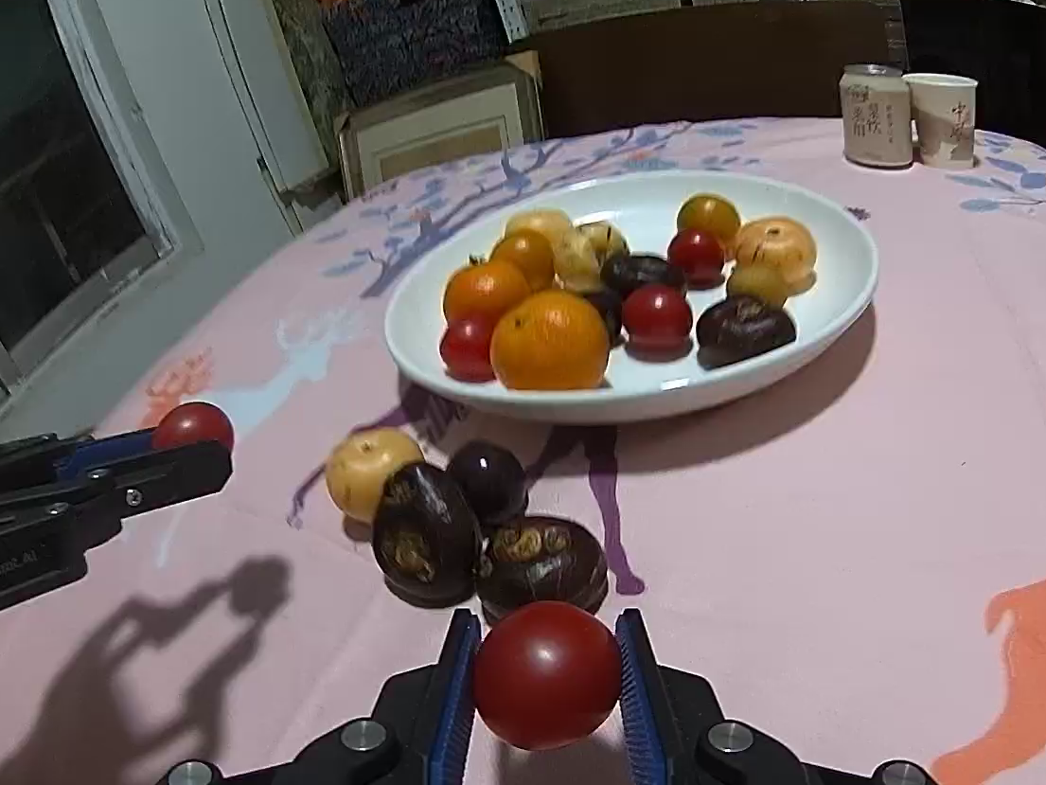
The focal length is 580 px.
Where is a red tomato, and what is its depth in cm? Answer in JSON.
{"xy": [547, 665], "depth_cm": 10.4}
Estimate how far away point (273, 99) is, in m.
1.266
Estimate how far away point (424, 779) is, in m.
0.070
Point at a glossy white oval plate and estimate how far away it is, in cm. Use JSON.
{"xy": [642, 204], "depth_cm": 36.5}
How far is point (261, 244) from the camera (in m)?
1.389
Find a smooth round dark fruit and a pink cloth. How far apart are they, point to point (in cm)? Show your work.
Smooth round dark fruit: at (427, 537), depth ≈ 18.8 cm
Pink cloth: at (826, 537), depth ≈ 17.6 cm
Difference across the image ≈ 13.1 cm
Depth difference = 18.8 - 17.6 = 1.2 cm
Total distance = √(difference across the image² + depth difference²) = √(13.1² + 1.2²) = 13.2 cm
